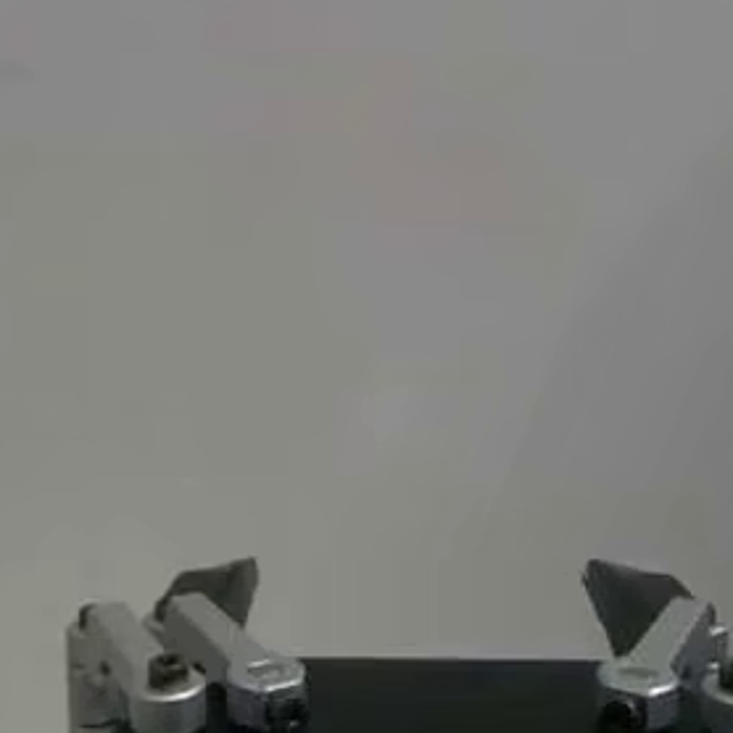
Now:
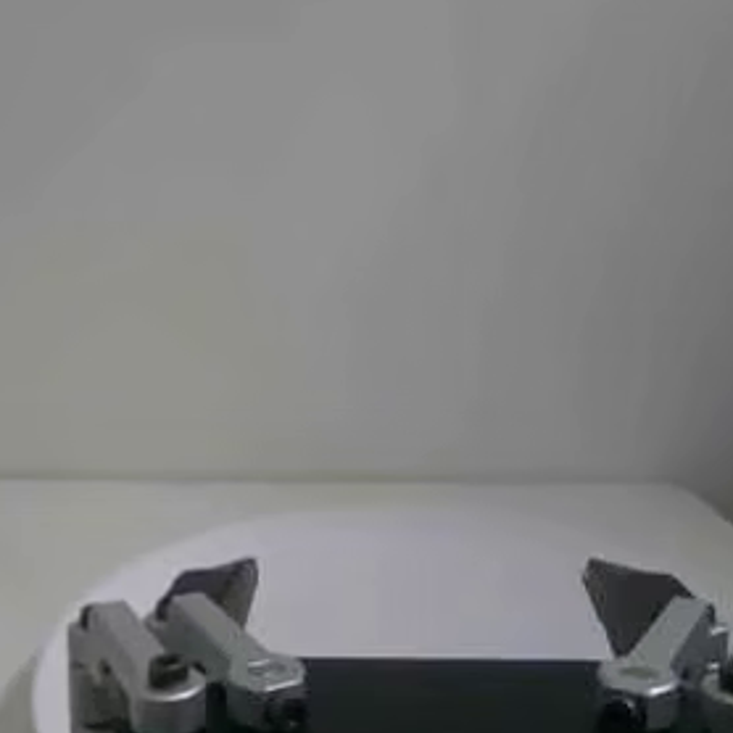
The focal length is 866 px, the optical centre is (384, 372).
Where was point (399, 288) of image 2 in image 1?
[418, 586]
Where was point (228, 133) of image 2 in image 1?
[217, 400]
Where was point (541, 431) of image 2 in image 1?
out of view
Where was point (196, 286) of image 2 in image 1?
[177, 573]
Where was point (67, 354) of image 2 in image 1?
[32, 644]
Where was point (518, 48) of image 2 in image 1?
[565, 303]
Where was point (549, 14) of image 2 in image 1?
[604, 262]
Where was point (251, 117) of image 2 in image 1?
[245, 382]
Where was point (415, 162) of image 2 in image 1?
[438, 436]
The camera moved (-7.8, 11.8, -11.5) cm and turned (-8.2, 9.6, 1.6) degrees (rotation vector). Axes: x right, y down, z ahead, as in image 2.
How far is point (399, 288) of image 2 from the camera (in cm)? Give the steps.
In image 1: (418, 586)
Lens distortion: small
Without the rotation = (418, 586) rotated by (8.2, -9.6, -1.6) degrees = (277, 460)
Disparity in y = 460 - 288 = 172 px
Pixels from centre = 460 - 372 = 88 px
Depth = (focal length · move down - pixels from centre · move ahead) / disparity = (866 · 11.8 - 88 · (-11.5)) / 172 = (10218.8 - (-1012)) / 172 = 11230.8 / 172 = 65.3 cm
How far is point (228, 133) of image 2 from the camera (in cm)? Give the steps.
In image 1: (217, 400)
Lens distortion: small
Without the rotation = (217, 400) rotated by (8.2, -9.6, -1.6) degrees = (57, 281)
Disparity in x = 57 - 228 = -171 px
Pixels from centre = 57 - 384 = -327 px
Depth = (focal length · move right - pixels from centre · move ahead) / disparity = (866 · (-7.8) - (-327) · (-11.5)) / (-171) = (-6754.8 - 3760.5) / (-171) = -10515.3 / (-171) = 61.5 cm
